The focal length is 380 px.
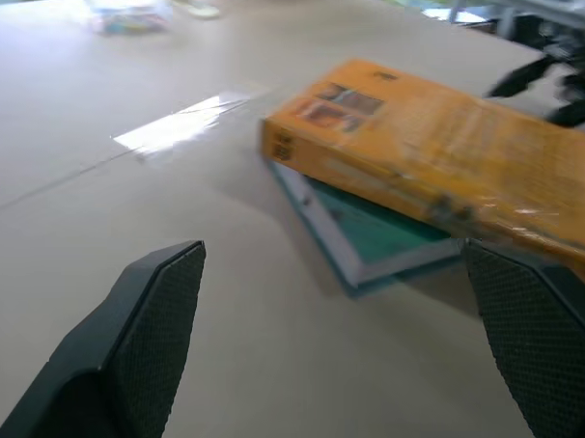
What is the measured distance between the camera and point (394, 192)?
0.767 ft

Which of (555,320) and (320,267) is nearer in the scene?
(555,320)

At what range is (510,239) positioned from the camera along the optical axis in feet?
0.68

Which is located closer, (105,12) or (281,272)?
(281,272)

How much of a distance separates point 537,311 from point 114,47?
506 millimetres

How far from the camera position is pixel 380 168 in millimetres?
232

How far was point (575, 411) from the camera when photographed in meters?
0.06

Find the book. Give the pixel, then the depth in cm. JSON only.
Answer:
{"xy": [451, 147], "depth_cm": 26.1}

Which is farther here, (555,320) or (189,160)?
(189,160)

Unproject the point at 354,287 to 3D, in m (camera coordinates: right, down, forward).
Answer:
(0.037, 0.041, 0.226)

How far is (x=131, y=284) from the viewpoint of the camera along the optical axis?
0.07 meters

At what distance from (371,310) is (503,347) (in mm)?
136

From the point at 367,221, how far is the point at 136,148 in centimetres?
19.0

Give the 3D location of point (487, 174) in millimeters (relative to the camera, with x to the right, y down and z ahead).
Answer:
(126, -29, 243)

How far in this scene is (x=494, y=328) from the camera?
86 mm

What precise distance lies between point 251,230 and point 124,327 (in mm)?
190

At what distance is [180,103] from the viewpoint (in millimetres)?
358

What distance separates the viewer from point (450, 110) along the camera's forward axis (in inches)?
12.03
